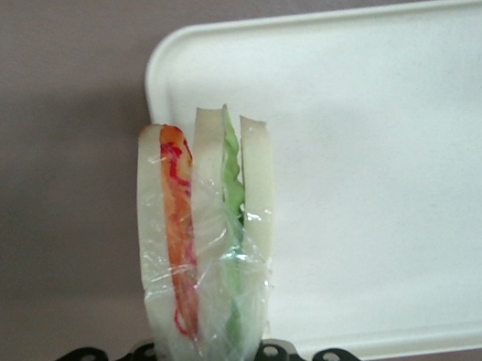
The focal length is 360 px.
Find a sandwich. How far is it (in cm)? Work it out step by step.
Position in the image: (204, 233)
Edge pixels: (141, 265), (267, 265)
Span in the image = 267 - 141 = 126 px
Actual span ≈ 4.2 cm
Depth = focal length * actual span / span in the image = 360 * 4.2 / 126 = 12.0 cm
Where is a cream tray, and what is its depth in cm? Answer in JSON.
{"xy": [391, 168], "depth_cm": 24.8}
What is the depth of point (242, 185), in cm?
13.3
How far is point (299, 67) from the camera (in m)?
0.219
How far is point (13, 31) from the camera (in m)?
0.206
